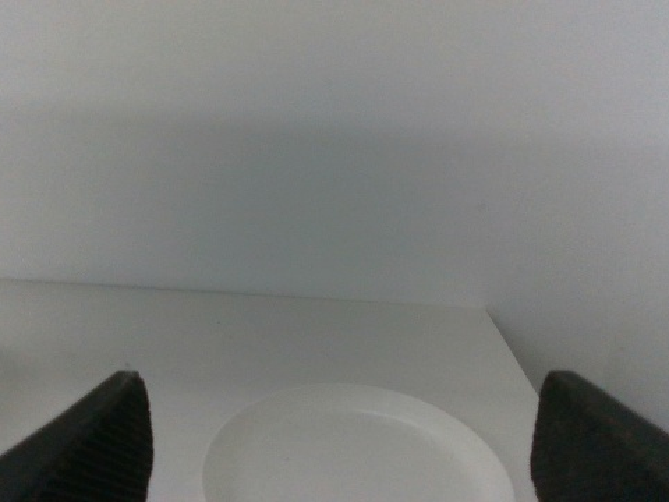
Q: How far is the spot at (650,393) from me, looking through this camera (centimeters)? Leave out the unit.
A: 62.9
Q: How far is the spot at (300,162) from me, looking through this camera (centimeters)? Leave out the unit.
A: 63.0
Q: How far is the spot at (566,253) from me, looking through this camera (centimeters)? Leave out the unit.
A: 67.8
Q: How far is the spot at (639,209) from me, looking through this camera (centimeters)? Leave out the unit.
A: 66.5
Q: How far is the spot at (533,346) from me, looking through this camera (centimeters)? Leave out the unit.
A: 71.6
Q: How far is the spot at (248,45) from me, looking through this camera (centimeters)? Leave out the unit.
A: 58.8
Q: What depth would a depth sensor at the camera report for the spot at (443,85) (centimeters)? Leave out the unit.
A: 60.8
